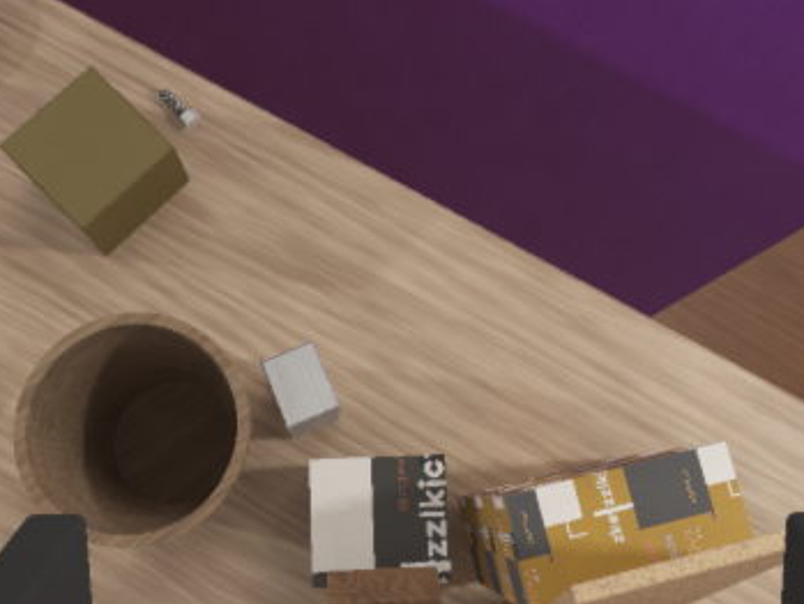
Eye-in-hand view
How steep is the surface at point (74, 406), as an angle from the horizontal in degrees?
roughly 84°
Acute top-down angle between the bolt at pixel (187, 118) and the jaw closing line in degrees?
roughly 47°
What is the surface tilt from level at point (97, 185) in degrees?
roughly 0°
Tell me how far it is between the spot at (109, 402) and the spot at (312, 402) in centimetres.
roughly 10.3 centimetres
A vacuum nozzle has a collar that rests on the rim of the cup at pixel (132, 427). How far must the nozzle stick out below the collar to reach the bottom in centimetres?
roughly 10.5 centimetres
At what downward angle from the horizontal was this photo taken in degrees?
roughly 79°
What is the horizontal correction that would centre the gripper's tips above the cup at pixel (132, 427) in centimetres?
roughly 9.8 centimetres
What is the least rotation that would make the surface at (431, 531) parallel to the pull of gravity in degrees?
roughly 90°
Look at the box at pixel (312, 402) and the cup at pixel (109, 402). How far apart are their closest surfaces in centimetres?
roughly 1.1 centimetres
